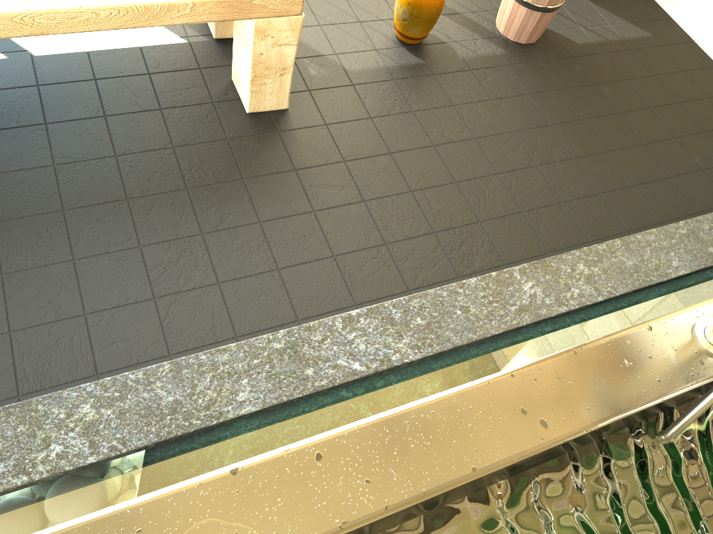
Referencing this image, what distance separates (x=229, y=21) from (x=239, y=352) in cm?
117

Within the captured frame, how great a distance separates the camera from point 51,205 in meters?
1.56

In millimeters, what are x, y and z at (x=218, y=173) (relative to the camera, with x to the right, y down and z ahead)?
(-383, -235, 1719)

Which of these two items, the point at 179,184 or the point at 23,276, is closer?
the point at 23,276

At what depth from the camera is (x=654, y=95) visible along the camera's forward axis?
7.68ft

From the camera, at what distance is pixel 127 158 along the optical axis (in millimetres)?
1685

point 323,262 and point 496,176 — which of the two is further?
point 496,176

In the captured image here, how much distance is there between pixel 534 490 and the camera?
0.73 m

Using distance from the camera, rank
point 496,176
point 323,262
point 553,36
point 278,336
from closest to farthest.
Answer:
point 278,336, point 323,262, point 496,176, point 553,36

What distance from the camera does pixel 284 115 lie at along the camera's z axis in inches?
74.6

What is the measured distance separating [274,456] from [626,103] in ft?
7.02

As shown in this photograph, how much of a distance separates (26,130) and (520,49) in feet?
5.61

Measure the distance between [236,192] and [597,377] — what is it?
3.94ft

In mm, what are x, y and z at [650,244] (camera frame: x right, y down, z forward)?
(850, -38, 1784)

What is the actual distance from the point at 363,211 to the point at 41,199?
84 cm

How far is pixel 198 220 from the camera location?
1.62 metres

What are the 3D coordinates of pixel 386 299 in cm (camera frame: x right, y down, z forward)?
(8, 11, 160)

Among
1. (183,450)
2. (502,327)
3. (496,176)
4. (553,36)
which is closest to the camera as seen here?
(183,450)

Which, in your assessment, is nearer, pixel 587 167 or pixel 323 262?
pixel 323 262

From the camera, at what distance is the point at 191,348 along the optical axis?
1.42 meters

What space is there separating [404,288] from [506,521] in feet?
3.11

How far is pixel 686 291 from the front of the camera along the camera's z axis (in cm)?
180

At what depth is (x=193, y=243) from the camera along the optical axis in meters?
1.58
